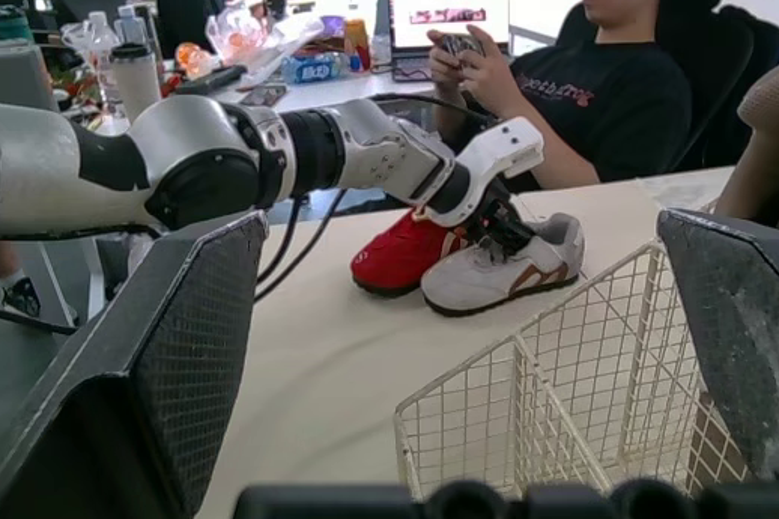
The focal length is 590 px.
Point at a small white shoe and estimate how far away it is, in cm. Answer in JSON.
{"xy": [471, 282], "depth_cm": 52.2}
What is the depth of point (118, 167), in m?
0.318
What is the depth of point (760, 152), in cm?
20.6
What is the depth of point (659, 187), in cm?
77.0
